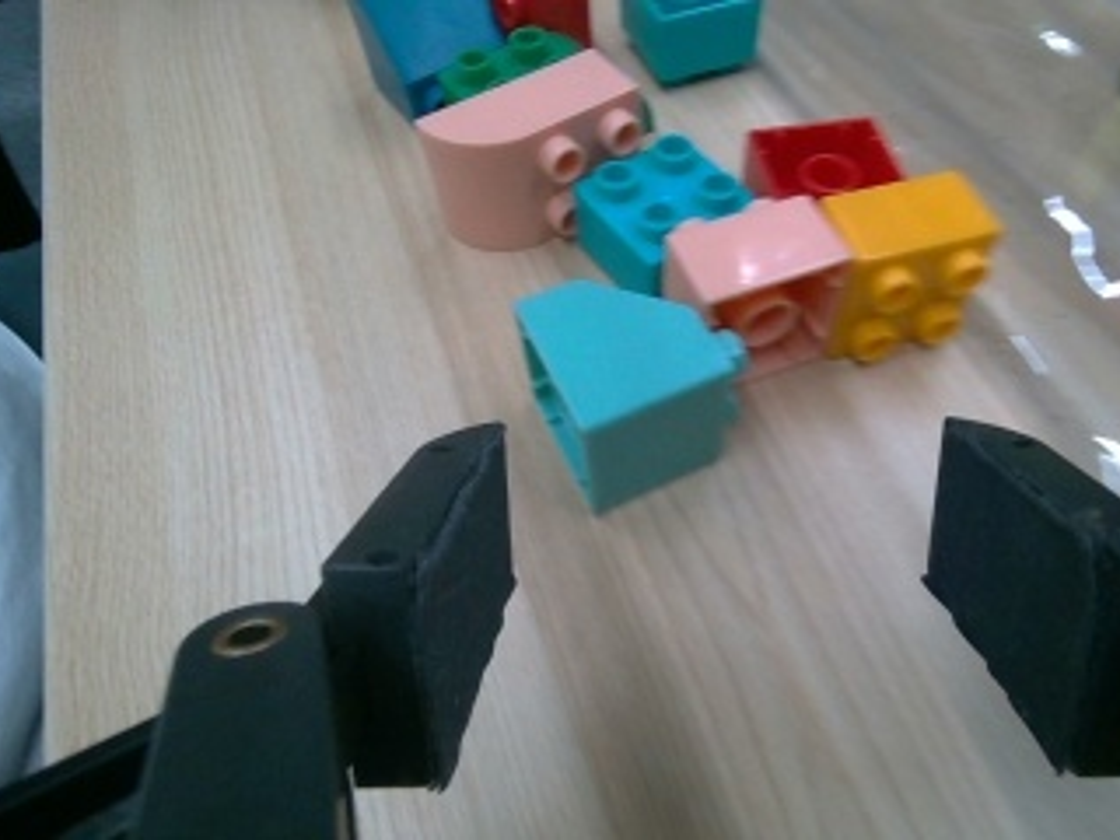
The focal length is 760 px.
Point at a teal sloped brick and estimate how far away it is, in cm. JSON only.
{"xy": [628, 393], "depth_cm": 12.8}
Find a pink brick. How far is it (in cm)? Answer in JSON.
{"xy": [757, 264], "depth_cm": 14.5}
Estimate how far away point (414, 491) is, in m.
0.080
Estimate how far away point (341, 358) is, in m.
0.172
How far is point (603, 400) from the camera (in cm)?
12.8
